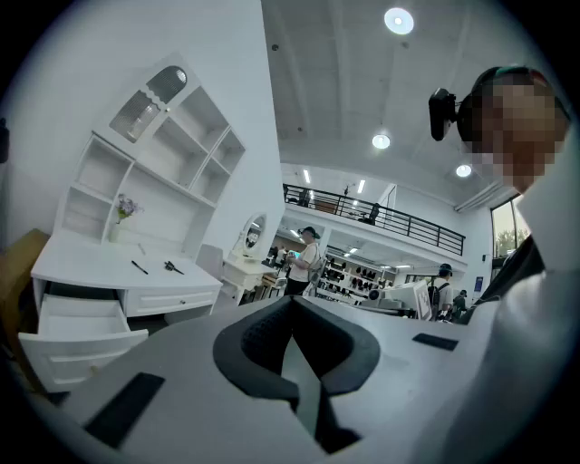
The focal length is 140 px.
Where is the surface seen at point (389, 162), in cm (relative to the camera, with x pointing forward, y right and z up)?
(405.8, 358.1, 252.2)

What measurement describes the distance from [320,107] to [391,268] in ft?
22.917

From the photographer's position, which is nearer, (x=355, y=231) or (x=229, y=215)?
(x=229, y=215)

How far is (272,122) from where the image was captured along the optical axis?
176.3 centimetres

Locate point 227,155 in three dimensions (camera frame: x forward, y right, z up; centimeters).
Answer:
(124.1, -65.5, 79.3)

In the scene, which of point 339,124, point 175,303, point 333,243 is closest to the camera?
point 175,303

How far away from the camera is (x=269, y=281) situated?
205.6cm

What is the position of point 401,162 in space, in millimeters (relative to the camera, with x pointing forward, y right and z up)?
(3874, 4042, 2521)

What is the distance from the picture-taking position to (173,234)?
1.010 m

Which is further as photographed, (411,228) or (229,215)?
(411,228)

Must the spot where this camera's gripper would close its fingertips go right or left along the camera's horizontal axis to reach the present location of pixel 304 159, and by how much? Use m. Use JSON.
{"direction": "right", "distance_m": 0.484}

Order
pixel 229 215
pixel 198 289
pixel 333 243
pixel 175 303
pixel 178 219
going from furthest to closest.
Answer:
pixel 333 243
pixel 229 215
pixel 178 219
pixel 198 289
pixel 175 303

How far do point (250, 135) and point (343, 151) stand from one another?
421.4 centimetres

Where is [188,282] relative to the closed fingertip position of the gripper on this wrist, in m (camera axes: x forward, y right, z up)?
(0.582, -0.629, -0.256)

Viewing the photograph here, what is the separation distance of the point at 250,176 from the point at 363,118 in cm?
434.2

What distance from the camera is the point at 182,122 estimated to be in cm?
74.1

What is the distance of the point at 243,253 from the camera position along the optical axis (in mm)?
2058

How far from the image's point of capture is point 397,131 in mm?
3169

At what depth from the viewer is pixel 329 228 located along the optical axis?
15.778 ft

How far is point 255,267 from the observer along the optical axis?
201.0 cm

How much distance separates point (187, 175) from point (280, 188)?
6.395ft

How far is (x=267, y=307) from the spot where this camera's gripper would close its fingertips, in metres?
0.034

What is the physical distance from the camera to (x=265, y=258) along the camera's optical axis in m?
2.862

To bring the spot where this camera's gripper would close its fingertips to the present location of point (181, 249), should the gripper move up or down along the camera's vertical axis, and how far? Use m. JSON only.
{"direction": "down", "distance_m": 0.120}

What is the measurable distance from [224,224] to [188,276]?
94.0 centimetres

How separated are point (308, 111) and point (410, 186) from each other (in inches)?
180.65

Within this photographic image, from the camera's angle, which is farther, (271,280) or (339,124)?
(339,124)
